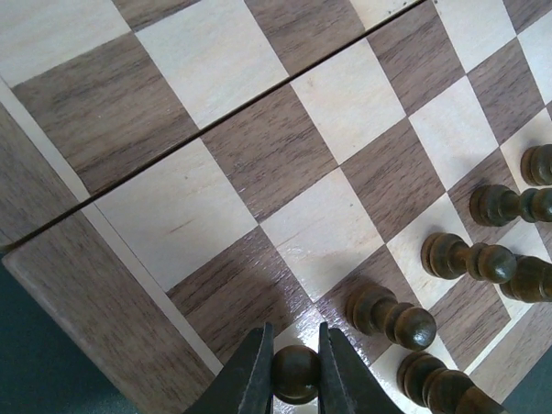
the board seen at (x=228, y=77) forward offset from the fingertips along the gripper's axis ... 3.2 cm
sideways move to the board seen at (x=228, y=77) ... 1.9 cm to the left
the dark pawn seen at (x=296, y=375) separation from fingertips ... 0.8 cm
